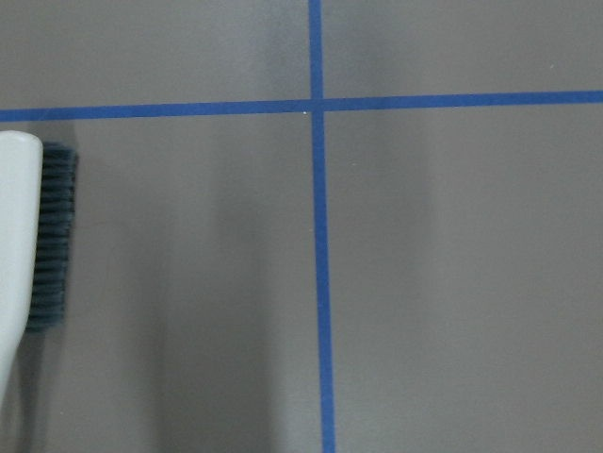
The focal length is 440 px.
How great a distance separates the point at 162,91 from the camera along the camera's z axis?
350 mm

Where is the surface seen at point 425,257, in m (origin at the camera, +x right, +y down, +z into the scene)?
(0.095, 0.025, 0.336)

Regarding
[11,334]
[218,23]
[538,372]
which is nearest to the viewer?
[11,334]

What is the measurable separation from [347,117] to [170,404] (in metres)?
0.261

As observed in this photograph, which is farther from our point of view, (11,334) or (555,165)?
(555,165)

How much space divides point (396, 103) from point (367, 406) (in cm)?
23.5

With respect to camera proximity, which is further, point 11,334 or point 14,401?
point 14,401

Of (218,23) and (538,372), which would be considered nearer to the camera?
(538,372)

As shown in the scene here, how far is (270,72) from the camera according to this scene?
0.348 meters

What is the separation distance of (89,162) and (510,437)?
15.25 inches

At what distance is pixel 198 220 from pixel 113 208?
0.068m

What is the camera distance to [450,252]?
33.5cm

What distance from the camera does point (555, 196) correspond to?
1.103ft

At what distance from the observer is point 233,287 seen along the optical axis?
0.338 m

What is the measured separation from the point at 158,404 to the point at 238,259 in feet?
0.415

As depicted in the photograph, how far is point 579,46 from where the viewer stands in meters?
0.344

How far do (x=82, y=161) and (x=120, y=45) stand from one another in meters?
0.099

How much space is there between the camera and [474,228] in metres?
0.336

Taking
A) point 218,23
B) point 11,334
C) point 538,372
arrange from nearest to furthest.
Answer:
point 11,334, point 538,372, point 218,23

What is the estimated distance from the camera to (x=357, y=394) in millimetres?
330

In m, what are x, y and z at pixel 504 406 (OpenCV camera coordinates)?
(0.152, 0.136, 0.327)

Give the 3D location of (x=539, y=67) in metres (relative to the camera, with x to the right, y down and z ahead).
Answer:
(0.187, -0.124, 0.343)

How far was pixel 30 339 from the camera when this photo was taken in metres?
0.340
